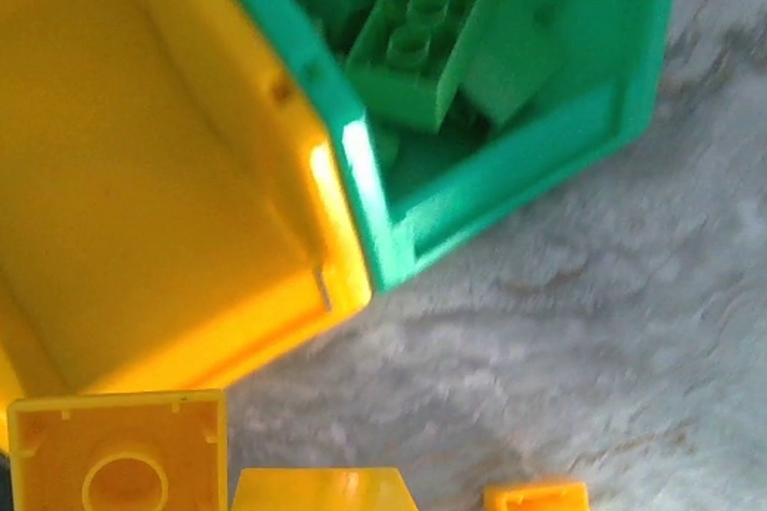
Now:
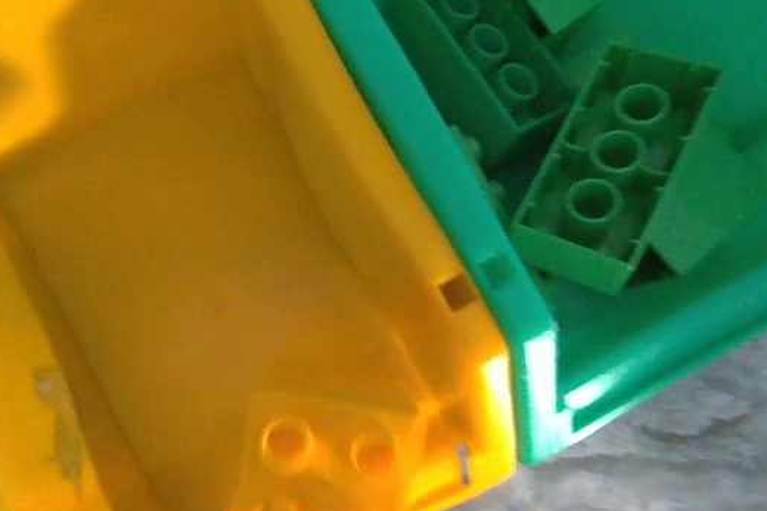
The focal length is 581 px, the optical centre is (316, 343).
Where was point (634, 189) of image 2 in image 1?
[442, 36]
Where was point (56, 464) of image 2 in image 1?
out of view
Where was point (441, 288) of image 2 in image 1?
[270, 93]
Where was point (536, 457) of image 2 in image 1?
[386, 276]
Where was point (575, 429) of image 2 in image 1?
[418, 255]
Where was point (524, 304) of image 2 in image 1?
[335, 93]
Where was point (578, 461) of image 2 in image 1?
[443, 315]
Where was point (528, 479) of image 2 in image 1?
[399, 333]
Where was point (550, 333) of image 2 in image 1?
[362, 120]
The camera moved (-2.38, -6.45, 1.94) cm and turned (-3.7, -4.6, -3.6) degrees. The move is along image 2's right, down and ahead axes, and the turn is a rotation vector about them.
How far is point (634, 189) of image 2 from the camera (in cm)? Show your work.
Match in image 1: (442, 36)
Lens distortion: small
Corrected for the turn = (442, 36) rotated by (3.7, 4.6, 3.6) degrees = (519, -11)
Shift in y = -11 - 189 = -200 px
Pixels from centre = -11 - 343 = -354 px
Depth = (focal length × move down - pixels from centre × move ahead) / shift = (581 × (-6.45) - (-354) × 1.94) / (-200) = (-3747.45 - (-686.76)) / (-200) = -3060.69 / (-200) = 15.3 cm
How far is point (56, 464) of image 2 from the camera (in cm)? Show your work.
Match in image 1: out of view, so can't triangulate
Depth ≈ 15.0 cm
